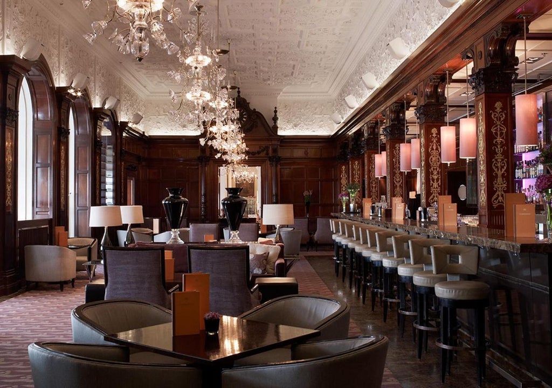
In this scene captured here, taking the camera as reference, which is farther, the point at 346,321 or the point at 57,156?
the point at 57,156

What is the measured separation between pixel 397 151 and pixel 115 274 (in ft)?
22.3

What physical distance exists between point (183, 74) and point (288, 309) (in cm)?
580

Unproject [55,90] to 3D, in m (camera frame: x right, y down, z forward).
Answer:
(-4.09, -1.92, 9.65)

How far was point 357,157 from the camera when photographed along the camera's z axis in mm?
14570

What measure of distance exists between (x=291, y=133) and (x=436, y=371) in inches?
530

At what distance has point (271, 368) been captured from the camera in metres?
2.11

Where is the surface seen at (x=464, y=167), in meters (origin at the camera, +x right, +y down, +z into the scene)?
(6.23, -0.88, 17.12)

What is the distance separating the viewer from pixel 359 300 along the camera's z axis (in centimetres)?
766

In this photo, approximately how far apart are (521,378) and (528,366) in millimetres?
118

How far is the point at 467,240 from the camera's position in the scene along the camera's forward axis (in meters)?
4.41

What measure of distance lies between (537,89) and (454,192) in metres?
7.60

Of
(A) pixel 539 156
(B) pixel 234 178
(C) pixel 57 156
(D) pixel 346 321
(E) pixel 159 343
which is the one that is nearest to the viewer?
(E) pixel 159 343

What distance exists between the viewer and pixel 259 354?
3.14m

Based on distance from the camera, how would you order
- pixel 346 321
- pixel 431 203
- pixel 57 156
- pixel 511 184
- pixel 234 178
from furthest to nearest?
pixel 234 178 > pixel 57 156 > pixel 431 203 > pixel 511 184 > pixel 346 321

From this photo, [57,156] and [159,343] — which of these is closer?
[159,343]

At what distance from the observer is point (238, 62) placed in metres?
14.0

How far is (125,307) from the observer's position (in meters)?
3.33

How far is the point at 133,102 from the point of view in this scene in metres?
15.9

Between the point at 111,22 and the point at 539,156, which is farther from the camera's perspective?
the point at 111,22

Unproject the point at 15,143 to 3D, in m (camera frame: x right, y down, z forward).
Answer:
(-4.13, -0.80, 8.23)

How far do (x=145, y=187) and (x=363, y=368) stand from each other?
1539 centimetres

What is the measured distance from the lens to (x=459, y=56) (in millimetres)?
6660
